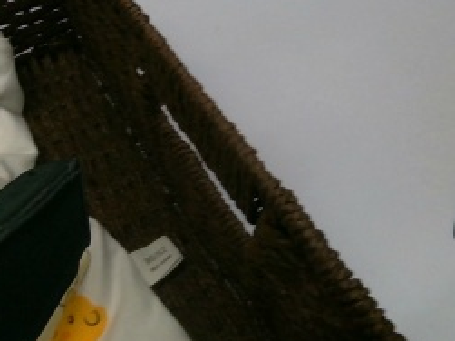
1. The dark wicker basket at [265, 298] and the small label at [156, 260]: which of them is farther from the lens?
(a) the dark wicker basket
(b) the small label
(b) the small label
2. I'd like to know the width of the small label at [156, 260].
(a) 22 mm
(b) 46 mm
(a) 22 mm
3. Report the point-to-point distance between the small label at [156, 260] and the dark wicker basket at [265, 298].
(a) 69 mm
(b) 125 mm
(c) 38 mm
(a) 69 mm
